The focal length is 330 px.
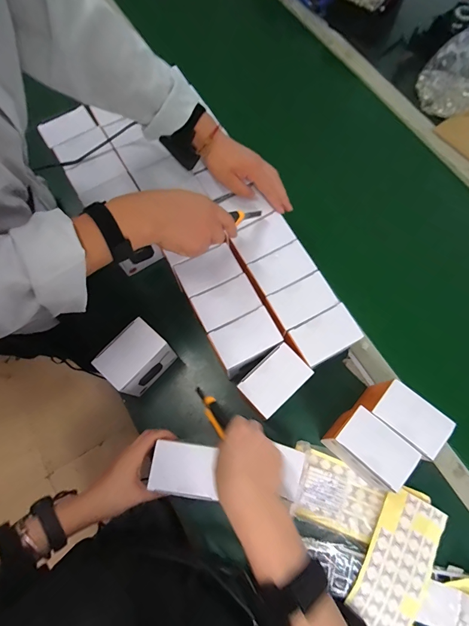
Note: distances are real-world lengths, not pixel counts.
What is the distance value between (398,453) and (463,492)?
200 millimetres

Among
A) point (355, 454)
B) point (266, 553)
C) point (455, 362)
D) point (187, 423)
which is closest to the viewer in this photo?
point (266, 553)

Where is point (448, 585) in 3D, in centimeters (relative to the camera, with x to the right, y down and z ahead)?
(31.3, 39.8, 48.9)

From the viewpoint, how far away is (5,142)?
36.7 centimetres

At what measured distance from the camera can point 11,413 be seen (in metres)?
1.426

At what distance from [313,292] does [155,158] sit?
0.392 m

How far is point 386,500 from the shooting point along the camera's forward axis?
0.526 meters

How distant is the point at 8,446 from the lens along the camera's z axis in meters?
1.429

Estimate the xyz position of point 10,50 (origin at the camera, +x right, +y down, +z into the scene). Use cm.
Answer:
(-27.6, -32.3, 41.2)

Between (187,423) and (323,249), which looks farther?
(323,249)

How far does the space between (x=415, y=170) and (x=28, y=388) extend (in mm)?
1672

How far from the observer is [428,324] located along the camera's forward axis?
112.3cm

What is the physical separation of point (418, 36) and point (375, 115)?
186 millimetres

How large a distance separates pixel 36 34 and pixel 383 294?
113.3 centimetres

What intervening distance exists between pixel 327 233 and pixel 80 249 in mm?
1016

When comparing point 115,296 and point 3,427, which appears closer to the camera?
point 115,296

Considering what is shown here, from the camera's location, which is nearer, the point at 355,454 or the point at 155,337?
the point at 355,454

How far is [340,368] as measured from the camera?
610 millimetres

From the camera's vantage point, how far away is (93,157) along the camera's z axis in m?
0.636

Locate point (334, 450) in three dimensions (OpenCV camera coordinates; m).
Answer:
(0.164, 0.227, 0.551)

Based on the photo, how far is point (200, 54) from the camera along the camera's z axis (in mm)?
1433

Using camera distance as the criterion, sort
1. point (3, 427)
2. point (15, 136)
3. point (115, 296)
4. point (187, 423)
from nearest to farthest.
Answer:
point (15, 136), point (187, 423), point (115, 296), point (3, 427)

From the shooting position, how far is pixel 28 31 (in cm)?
41.5
